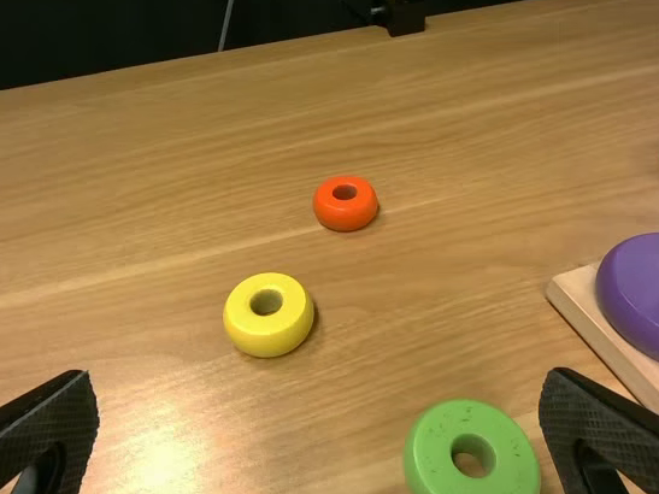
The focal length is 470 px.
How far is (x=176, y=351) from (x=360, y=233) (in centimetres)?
13.7

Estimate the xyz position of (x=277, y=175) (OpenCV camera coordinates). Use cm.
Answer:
(-4.1, -5.6, 36.8)

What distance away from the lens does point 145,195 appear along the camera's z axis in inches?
14.14

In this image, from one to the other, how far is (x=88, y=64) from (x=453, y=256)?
584 mm

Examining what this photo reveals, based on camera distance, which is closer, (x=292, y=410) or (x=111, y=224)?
(x=292, y=410)

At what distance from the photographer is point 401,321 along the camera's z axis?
10.34 inches

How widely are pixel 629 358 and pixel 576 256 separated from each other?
0.086 meters

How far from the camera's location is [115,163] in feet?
1.294

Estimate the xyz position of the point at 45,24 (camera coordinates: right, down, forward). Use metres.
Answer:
(-0.367, -0.287, 0.581)

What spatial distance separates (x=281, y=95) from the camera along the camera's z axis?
46.8 centimetres

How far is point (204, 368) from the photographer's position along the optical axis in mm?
247

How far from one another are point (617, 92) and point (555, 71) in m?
0.062

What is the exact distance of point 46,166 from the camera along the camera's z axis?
0.397 metres

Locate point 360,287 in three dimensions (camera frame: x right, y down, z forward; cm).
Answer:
(1.8, 2.4, 28.2)

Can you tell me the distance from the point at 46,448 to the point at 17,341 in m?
0.244

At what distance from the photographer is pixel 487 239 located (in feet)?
1.002

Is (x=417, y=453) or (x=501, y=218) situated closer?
(x=417, y=453)

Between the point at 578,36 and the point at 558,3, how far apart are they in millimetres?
121

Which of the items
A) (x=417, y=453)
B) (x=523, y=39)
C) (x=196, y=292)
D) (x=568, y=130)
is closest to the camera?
(x=417, y=453)

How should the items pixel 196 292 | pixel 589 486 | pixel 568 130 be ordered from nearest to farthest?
pixel 589 486
pixel 196 292
pixel 568 130

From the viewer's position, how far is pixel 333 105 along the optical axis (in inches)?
17.57

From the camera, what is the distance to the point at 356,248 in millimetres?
305

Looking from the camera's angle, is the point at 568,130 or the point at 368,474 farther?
the point at 568,130
